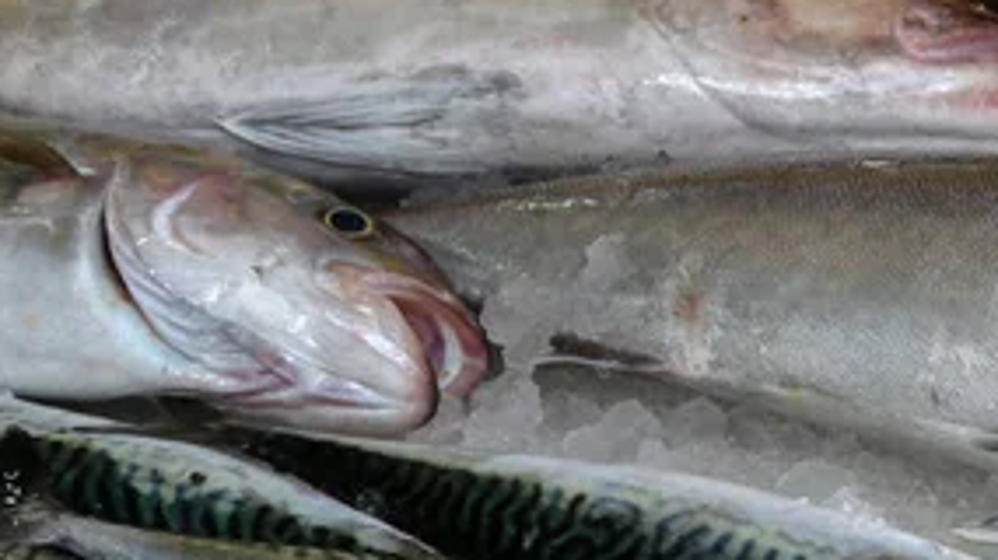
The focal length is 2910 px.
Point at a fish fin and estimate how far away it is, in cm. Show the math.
Position in the image: (383, 120)
Opposite edges: (225, 131), (509, 106)
Span in the image = √((509 − 225)² + (131 − 106)²) = 285 px
Actual span ≈ 8.5 cm
Depth = focal length × actual span / span in the image = 2910 × 8.5 / 285 = 86.8 cm
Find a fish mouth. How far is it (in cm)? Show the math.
Position in the image: (439, 330)
Opposite edges: (369, 274), (481, 379)
Span in the image = √((481 − 369)² + (379 − 274)²) = 154 px
Actual span ≈ 4.3 cm
Depth = focal length × actual span / span in the image = 2910 × 4.3 / 154 = 81.3 cm
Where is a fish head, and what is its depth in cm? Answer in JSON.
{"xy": [849, 36], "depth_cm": 86.8}
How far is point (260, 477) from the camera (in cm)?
76.7
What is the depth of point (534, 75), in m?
0.87
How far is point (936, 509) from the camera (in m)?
0.81
